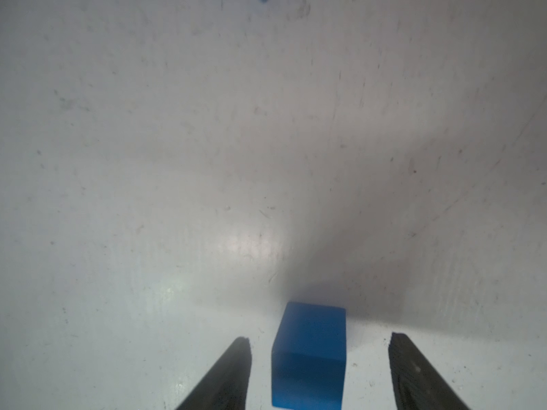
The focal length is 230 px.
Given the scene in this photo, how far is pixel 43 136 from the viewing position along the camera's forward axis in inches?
4.56

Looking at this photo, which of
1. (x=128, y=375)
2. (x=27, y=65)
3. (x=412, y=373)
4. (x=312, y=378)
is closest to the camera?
(x=412, y=373)

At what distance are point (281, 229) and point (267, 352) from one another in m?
0.07

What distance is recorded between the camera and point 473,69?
0.256 feet

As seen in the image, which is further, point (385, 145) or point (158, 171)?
point (158, 171)

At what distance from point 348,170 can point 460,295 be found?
0.08m

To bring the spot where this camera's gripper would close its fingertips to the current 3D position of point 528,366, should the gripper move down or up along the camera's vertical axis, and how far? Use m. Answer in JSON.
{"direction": "down", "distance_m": 0.021}

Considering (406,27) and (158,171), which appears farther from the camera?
(158,171)

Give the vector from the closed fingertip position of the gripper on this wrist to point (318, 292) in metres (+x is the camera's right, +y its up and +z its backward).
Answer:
(0.009, 0.012, -0.019)

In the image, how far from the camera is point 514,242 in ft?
0.29

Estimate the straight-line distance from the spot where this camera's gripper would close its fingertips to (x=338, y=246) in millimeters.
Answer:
40

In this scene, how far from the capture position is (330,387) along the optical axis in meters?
0.09

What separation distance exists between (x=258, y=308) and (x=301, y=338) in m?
0.03

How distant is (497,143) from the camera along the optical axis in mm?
82

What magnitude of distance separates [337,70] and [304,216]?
56 mm

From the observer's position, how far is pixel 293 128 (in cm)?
9.5

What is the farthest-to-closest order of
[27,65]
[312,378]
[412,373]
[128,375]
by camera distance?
1. [128,375]
2. [27,65]
3. [312,378]
4. [412,373]

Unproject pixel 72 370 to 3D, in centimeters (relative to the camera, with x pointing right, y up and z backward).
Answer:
(-12.4, -9.6, -15.3)

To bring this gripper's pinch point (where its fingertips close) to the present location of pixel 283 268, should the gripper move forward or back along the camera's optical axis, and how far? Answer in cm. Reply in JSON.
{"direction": "forward", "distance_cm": 1.9}

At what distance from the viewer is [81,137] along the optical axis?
11.3 centimetres

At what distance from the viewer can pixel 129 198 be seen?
0.382 feet

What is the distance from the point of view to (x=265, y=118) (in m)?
0.10

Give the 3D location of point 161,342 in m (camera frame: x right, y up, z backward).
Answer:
(-0.063, -0.073, -0.136)

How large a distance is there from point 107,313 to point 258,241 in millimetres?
99

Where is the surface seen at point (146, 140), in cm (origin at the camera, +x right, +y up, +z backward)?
(-5.6, 2.6, -10.7)

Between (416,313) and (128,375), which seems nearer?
(416,313)

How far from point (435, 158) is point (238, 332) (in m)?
0.12
